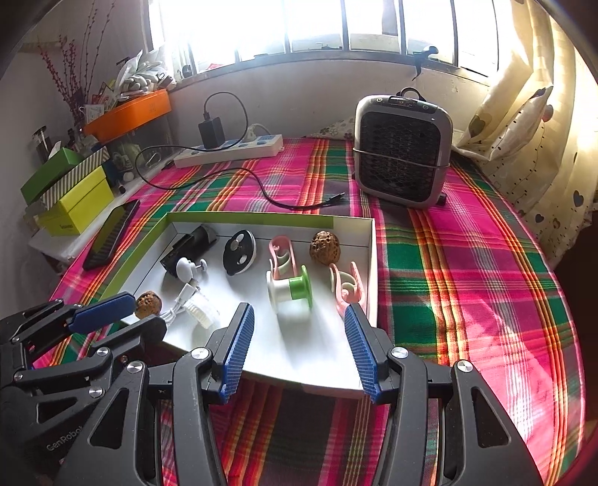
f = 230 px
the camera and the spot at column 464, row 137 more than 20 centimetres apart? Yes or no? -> Yes
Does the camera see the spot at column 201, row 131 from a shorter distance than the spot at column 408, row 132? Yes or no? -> No
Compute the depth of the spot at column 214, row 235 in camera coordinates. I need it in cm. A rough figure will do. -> 24
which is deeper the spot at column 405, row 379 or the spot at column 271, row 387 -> spot at column 271, row 387
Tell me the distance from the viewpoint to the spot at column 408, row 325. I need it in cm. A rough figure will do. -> 16
